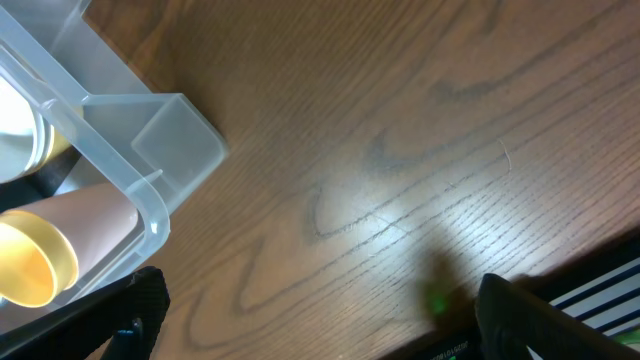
fingertip-to-yellow cup at [38, 260] lateral offset:
Left by 0.20 m.
forward distance from fingertips along the approach axis to the container at [141, 134]:
0.22 m.
the container at [141, 134] offset from gripper (L/R):
Left by 0.16 m.
